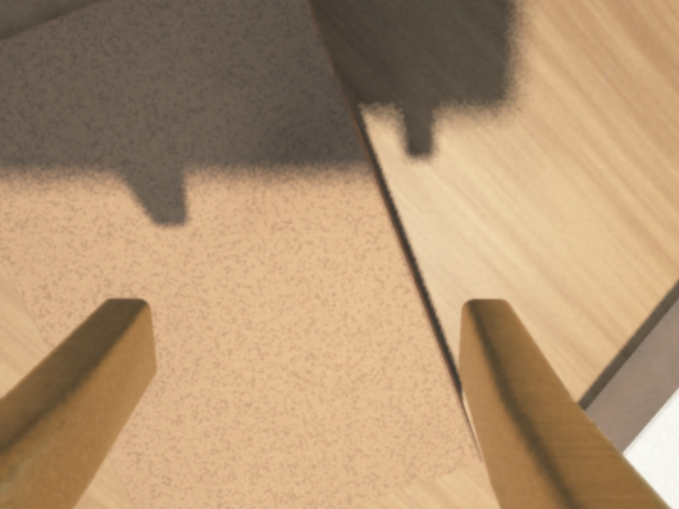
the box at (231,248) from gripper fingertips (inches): 2
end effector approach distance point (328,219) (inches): 2
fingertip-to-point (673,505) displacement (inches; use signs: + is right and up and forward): (4, -3, 2)
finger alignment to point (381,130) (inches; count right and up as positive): (1, 1)
